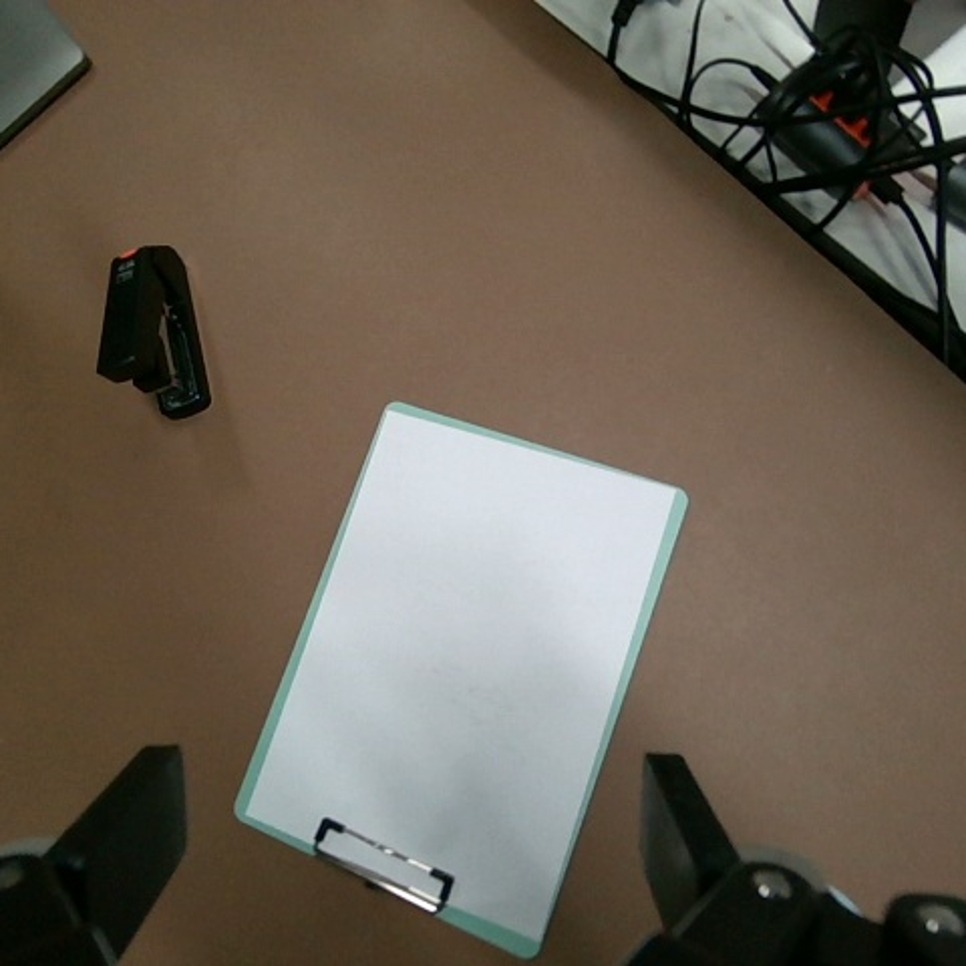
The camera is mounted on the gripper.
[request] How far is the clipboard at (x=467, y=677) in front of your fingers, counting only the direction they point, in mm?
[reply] 340mm
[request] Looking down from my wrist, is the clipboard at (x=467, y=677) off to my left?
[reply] nope
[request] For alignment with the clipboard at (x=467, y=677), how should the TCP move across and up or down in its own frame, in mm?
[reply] right: 11mm / down: 106mm
